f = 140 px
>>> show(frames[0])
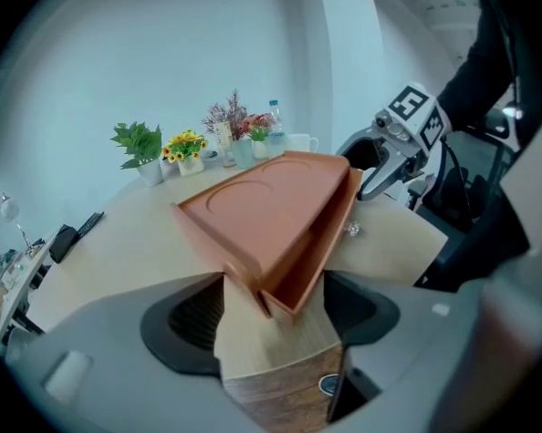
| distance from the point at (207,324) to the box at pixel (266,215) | 0.09 metres. |
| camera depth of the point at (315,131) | 0.90 metres. |
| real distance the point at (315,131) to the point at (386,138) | 0.92 metres. |
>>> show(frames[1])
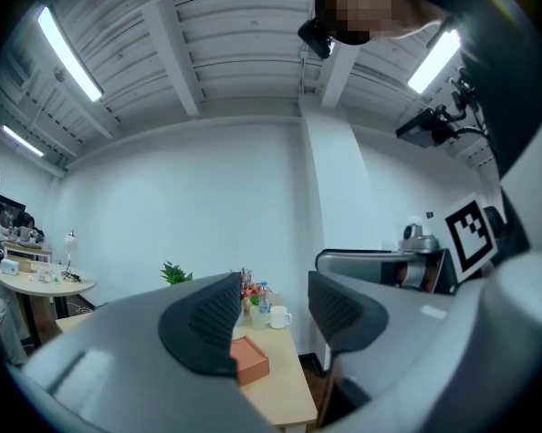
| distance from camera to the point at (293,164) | 1.45 metres. |
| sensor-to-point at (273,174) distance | 1.41 metres. |
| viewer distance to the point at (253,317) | 0.64 metres. |
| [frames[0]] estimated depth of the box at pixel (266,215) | 0.12 metres. |
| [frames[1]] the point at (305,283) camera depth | 1.18 metres. |
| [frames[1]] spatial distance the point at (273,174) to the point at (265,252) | 0.80 metres. |
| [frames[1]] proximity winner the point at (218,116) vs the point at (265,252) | The point at (265,252). |
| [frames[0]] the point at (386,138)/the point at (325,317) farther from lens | The point at (386,138). |
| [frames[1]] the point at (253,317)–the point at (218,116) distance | 2.08 metres. |
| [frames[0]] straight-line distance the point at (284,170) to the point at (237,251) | 0.12 metres. |
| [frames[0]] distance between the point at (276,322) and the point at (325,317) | 0.05 metres. |
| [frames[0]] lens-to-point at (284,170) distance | 0.17 metres. |
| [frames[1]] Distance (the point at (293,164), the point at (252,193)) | 0.57 metres. |
